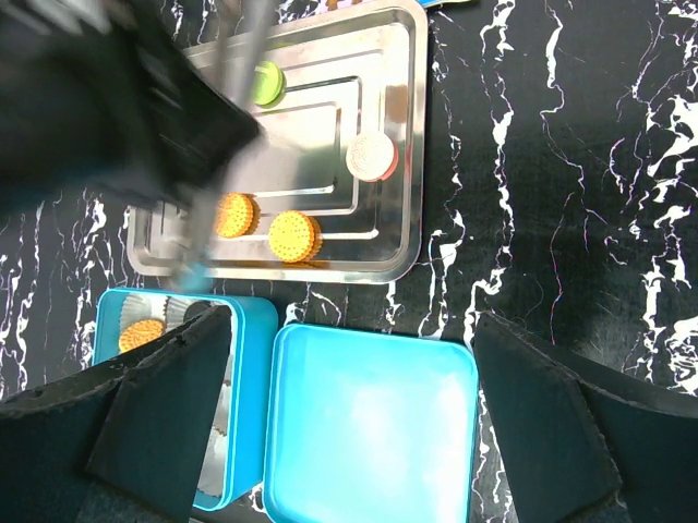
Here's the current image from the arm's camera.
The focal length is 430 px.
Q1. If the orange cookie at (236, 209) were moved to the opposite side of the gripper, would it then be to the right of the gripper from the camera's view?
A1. yes

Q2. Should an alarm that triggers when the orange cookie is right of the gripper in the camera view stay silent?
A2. yes

